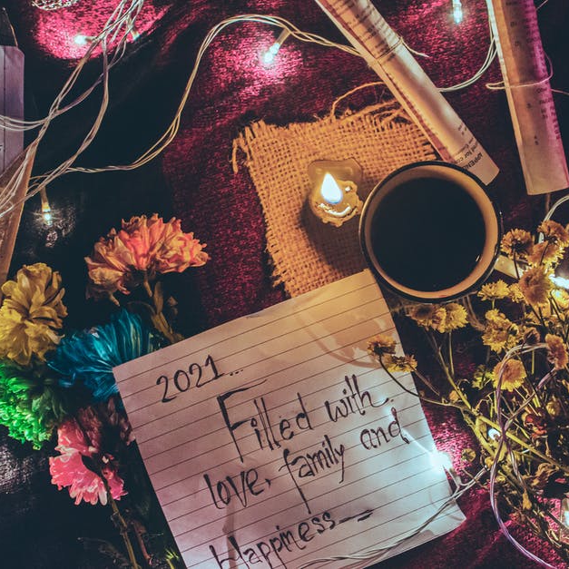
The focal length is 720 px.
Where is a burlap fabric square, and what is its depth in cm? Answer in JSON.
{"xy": [291, 184], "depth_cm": 45.4}
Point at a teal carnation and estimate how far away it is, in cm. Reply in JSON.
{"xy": [103, 352], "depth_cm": 42.6}
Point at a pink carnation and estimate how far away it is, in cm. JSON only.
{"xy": [142, 253], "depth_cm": 42.9}
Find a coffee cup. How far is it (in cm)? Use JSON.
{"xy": [429, 231], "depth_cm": 41.7}
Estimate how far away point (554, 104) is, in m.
0.45
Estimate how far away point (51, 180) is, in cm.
44.7
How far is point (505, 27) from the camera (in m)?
0.44
